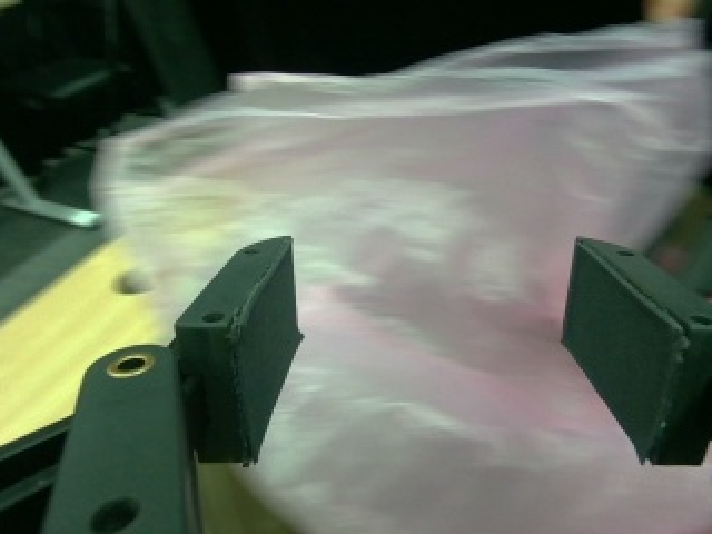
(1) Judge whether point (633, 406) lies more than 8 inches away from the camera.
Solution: No.
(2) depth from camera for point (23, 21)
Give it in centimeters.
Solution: 200.4 centimeters.
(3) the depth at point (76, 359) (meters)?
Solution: 0.440 meters.
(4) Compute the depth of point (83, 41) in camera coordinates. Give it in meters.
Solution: 2.051 meters.
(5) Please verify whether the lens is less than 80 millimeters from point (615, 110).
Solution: No.
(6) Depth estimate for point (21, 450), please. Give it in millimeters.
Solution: 68 millimeters.
